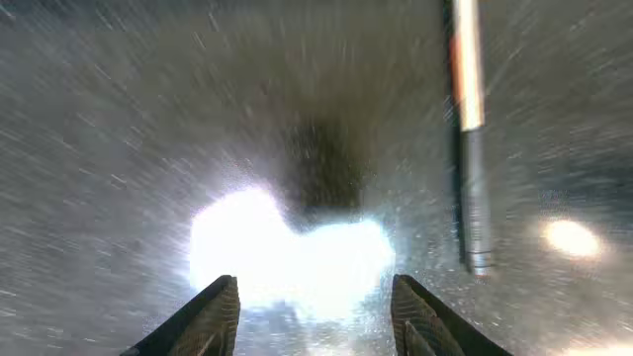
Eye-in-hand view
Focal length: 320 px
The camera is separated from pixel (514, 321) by 21cm.
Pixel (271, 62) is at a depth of 21cm.
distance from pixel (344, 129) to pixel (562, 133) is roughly 14cm
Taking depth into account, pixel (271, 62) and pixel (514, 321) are 23cm apart.
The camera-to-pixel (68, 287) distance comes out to 22cm.
